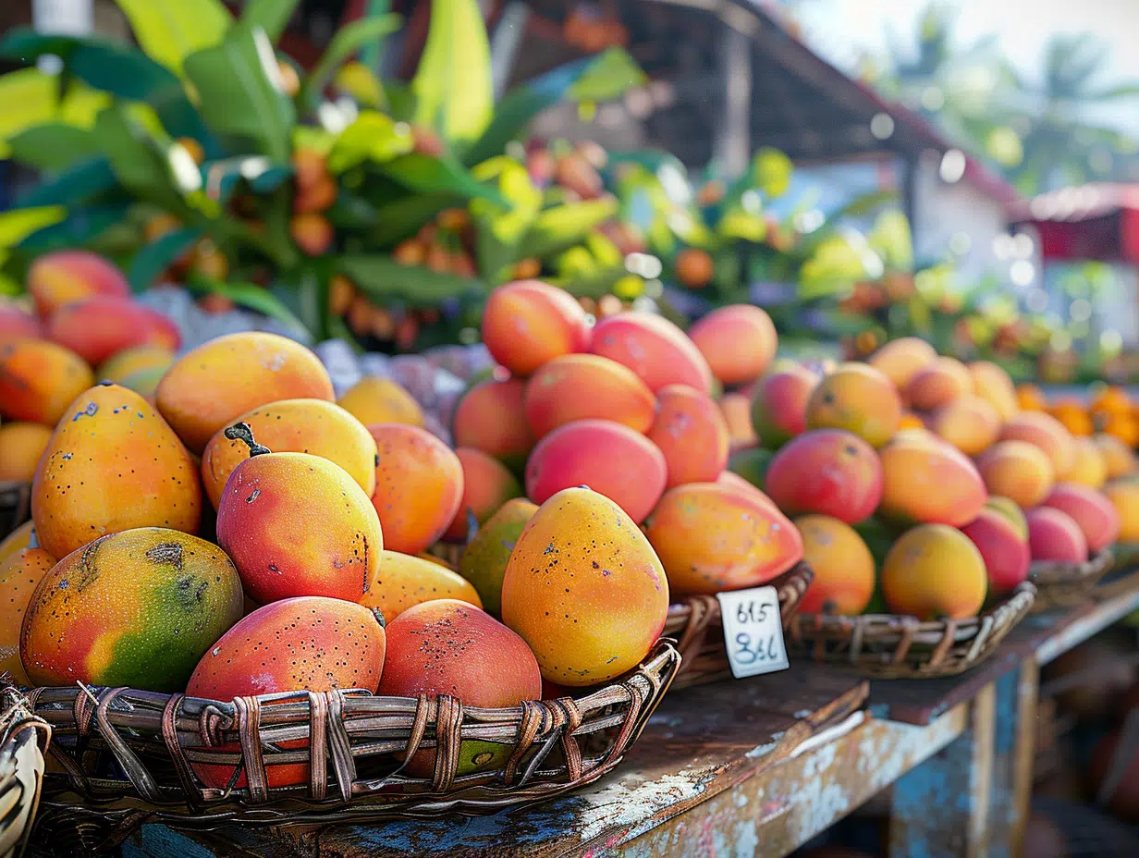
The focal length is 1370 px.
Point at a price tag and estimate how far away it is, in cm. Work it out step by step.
Location: (753, 631)
Endpoints: (745, 591), (761, 672)
Apparent span = √((761 - 745)² + (672 - 591)²) = 83 px
Physical span ≈ 5.8 cm
Depth = focal length × physical span / apparent span = 1370 × 5.8 / 83 = 95.7 cm
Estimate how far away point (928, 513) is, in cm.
114.8
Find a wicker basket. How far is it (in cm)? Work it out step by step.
Location: (336, 753)
Endpoints: (49, 776), (646, 721)
Apparent span = √((646 - 49)² + (776 - 721)²) = 600 px
Physical span ≈ 30.4 cm
Depth = focal length × physical span / apparent span = 1370 × 30.4 / 600 = 69.4 cm
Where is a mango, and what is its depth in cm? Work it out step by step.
Location: (131, 612)
Endpoints: (19, 648), (236, 575)
Apparent span = √((236 - 19)² + (648 - 575)²) = 229 px
Physical span ≈ 12.2 cm
Depth = focal length × physical span / apparent span = 1370 × 12.2 / 229 = 73.0 cm
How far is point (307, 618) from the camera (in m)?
0.712
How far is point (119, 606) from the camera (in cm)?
72.4
